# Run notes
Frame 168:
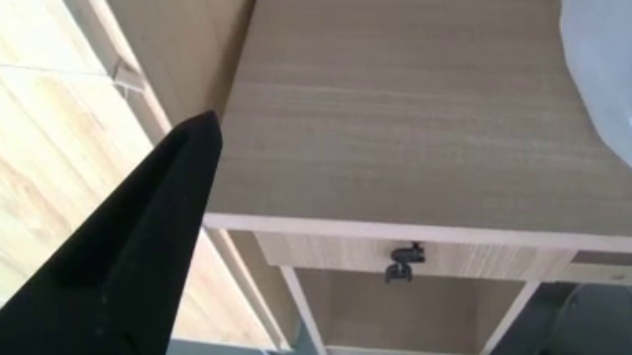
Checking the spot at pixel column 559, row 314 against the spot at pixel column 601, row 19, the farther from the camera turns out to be the spot at pixel column 559, row 314.
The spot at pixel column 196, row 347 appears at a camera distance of 1119 mm.
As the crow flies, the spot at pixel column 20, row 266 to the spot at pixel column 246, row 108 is 483 mm.
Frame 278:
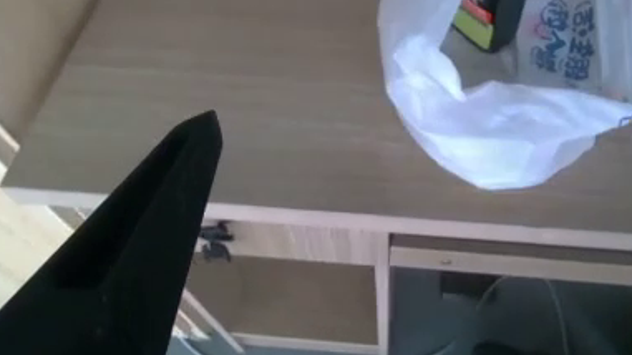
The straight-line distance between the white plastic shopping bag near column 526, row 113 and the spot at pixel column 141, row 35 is 382 mm.
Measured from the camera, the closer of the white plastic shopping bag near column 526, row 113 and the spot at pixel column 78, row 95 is the white plastic shopping bag near column 526, row 113.
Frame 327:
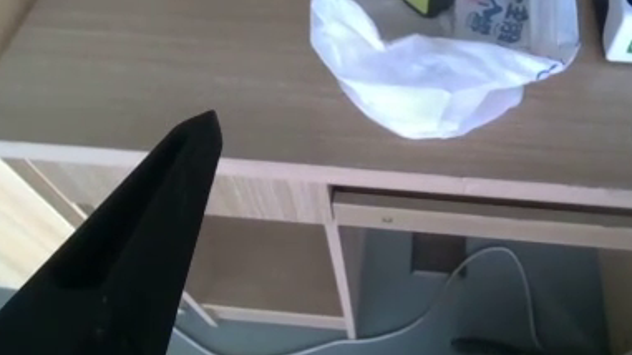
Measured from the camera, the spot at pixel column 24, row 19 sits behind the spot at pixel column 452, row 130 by 190 mm.
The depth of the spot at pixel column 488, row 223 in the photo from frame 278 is 417 mm.
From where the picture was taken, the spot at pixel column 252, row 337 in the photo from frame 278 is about 1028 mm away.
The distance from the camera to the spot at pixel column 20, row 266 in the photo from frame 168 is 790 mm.
